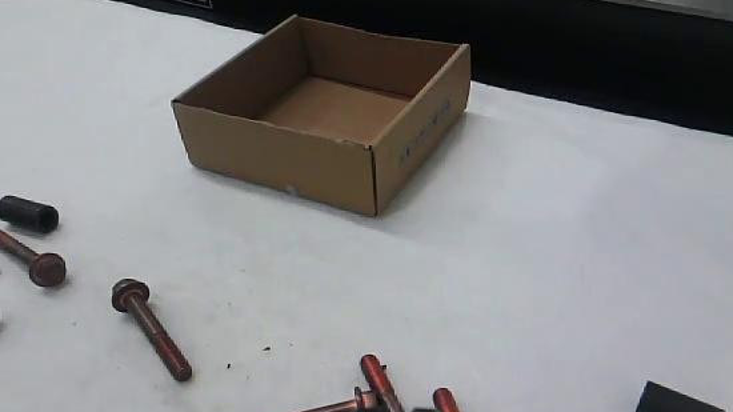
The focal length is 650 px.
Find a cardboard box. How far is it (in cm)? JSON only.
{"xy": [325, 111], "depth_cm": 51.0}
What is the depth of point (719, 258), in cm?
38.0
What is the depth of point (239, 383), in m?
0.326
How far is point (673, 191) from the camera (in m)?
0.426
